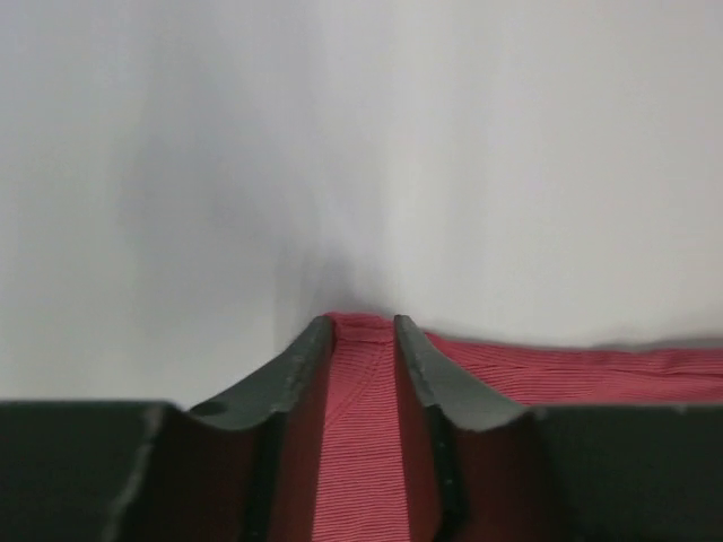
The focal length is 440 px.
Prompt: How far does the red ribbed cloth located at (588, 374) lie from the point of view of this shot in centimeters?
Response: 20.3 cm

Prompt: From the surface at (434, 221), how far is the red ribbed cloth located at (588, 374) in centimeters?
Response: 10.7 cm

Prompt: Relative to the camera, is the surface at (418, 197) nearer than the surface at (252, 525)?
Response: No

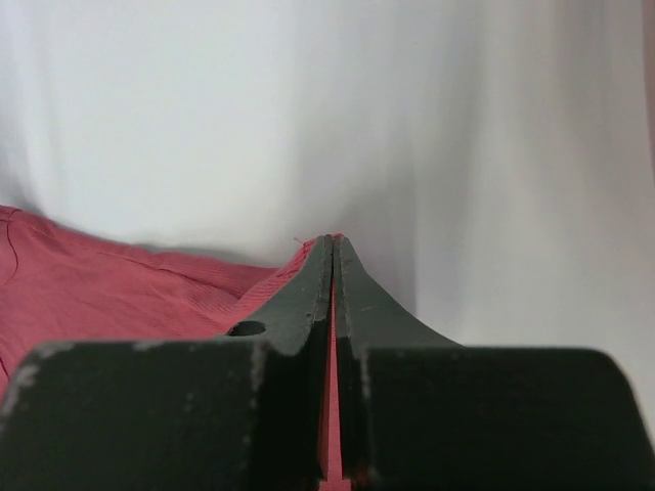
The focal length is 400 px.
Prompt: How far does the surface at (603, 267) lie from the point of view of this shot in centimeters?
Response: 18.6 cm

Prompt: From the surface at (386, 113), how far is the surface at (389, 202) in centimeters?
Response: 5.0 cm

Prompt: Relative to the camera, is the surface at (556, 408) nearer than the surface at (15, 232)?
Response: Yes

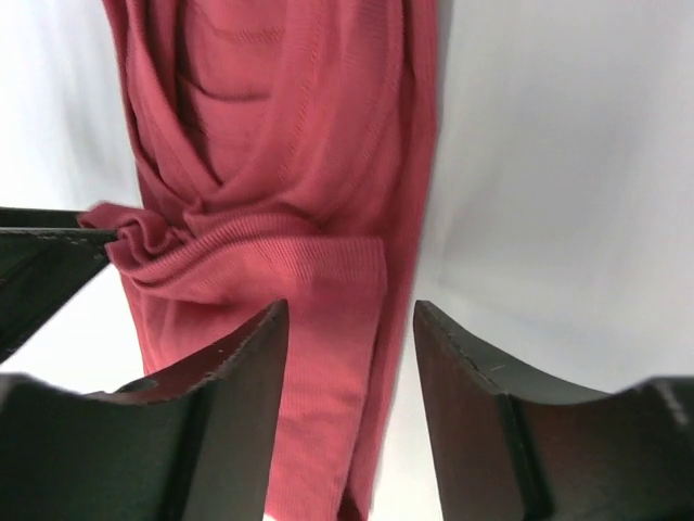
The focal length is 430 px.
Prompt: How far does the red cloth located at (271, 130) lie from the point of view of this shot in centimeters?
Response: 17.7 cm

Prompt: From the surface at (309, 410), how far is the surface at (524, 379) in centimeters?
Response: 13.2 cm

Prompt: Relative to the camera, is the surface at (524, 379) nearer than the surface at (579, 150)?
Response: Yes

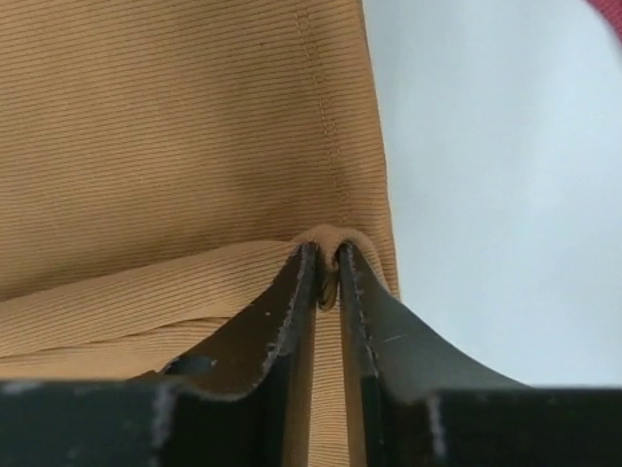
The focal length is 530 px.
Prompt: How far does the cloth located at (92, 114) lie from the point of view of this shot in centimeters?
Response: 16.5 cm

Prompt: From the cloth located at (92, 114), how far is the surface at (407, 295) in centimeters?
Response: 11.8 cm

